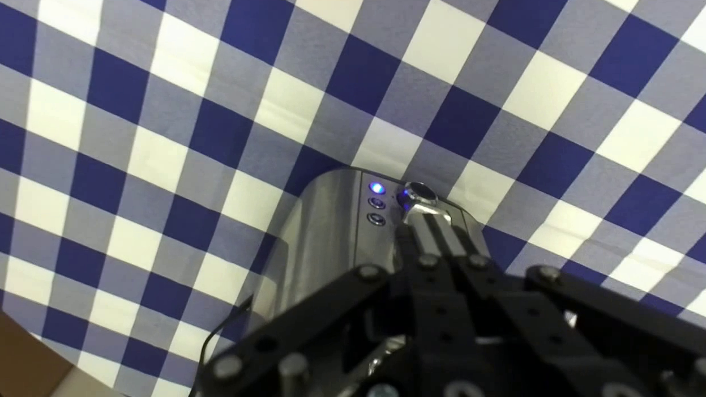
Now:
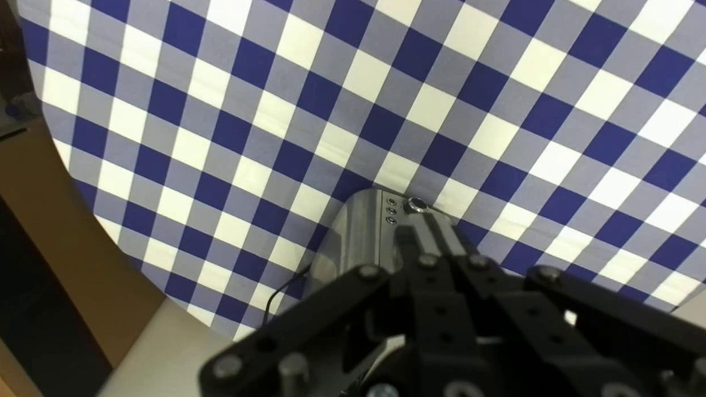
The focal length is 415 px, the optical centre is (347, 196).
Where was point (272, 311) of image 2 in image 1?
[204, 362]
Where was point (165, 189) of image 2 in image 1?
[22, 181]
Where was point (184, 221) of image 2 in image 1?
[58, 230]
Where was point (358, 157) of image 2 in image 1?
[324, 126]
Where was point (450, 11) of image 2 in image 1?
out of view
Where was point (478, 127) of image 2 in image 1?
[520, 75]
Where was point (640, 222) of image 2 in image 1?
out of view
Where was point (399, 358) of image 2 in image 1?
on the gripper
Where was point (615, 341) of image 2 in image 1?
on the gripper
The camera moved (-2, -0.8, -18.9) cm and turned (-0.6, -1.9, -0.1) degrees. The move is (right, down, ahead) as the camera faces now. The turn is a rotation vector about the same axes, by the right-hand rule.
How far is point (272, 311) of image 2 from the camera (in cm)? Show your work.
Same point in image 1: (204, 362)
Lens distortion: small
Without the rotation = (204, 362) rotated by (0.6, 1.9, 0.1) degrees = (219, 355)
Parallax in x = 219 - 272 = -53 px
Pixels from centre = 219 - 347 = -128 px
Depth = (focal length * move right - pixels from centre * move ahead) / parallax = (415 * (-2) - (-128) * (-18.9)) / (-53) = (-830 - 2419.2) / (-53) = -3249.2 / (-53) = 61.3 cm
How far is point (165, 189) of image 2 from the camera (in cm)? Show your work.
Same point in image 1: (22, 181)
Lens distortion: small
Without the rotation = (22, 181) rotated by (0.6, 1.9, 0.1) degrees = (44, 177)
Parallax in x = 44 - 165 = -121 px
Pixels from centre = 44 - 347 = -303 px
Depth = (focal length * move right - pixels from centre * move ahead) / parallax = (415 * (-2) - (-303) * (-18.9)) / (-121) = (-830 - 5726.7) / (-121) = -6556.7 / (-121) = 54.2 cm
